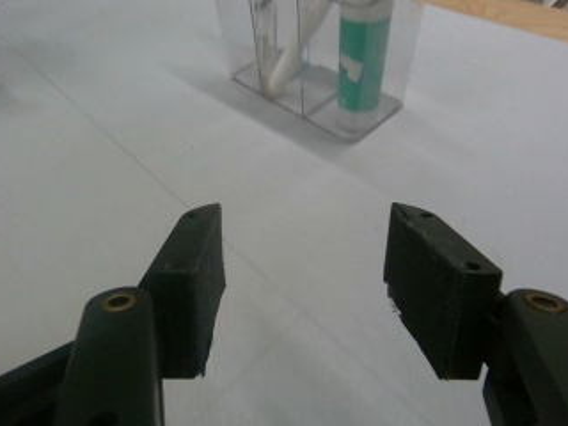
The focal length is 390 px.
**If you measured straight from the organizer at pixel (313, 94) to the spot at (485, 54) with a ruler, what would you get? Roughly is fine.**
roughly 0.16 m

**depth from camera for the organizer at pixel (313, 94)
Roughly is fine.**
roughly 0.24 m

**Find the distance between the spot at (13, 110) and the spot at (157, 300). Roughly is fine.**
roughly 0.32 m

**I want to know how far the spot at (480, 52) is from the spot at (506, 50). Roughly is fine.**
roughly 0.02 m

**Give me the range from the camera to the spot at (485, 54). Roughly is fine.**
roughly 0.30 m

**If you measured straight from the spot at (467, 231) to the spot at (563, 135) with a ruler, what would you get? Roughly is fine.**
roughly 0.10 m

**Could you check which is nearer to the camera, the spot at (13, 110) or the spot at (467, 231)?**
the spot at (467, 231)

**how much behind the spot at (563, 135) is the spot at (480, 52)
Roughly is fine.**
roughly 0.06 m

